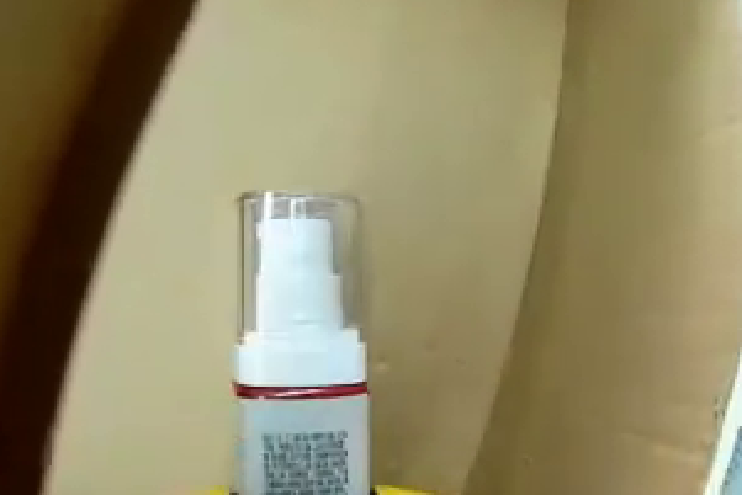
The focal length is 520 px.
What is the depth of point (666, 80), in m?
0.101
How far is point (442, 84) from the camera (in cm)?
16.1
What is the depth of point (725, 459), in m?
0.063
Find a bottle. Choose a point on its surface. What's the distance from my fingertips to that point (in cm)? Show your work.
Where the fingertips would meet: at (296, 463), depth: about 12.4 cm
Bottle: at (301, 392), depth: about 9.9 cm
Forward = object depth - fingertip depth = 9.9 - 12.4 = -2.5 cm
Right of the fingertips: about 0.2 cm
Down from the fingertips: about -2.5 cm
Straight-line distance = sqrt(forward^2 + right^2 + down^2) = sqrt((-2.5)^2 + 0.2^2 + (-2.5)^2) = 3.5 cm
